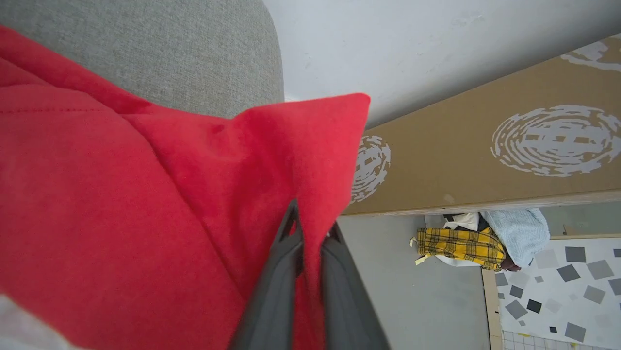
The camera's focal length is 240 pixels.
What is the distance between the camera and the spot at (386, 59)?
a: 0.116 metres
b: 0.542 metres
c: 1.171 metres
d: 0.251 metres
b
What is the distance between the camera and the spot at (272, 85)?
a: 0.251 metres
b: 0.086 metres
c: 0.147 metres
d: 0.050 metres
a
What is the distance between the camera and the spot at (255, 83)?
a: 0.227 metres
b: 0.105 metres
a
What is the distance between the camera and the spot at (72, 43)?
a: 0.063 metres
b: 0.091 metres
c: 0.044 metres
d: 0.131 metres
d
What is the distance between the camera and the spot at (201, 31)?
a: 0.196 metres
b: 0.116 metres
a
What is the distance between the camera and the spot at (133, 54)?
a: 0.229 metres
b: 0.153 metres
b
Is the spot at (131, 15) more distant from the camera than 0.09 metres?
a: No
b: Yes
b
